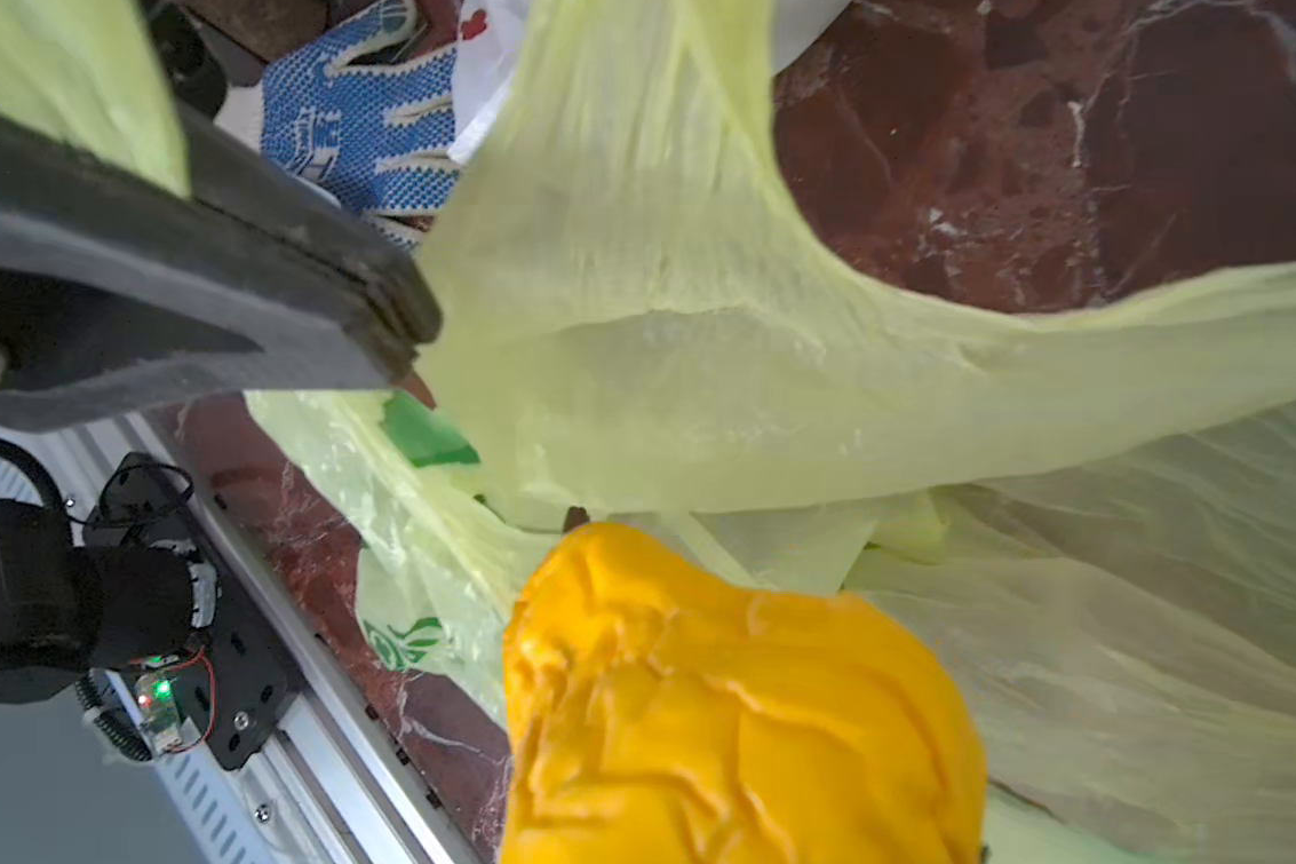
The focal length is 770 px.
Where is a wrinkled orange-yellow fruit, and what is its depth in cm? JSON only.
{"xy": [741, 845], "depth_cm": 6.8}
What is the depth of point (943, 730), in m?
0.079
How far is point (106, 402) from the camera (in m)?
0.111
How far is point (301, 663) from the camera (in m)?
0.441
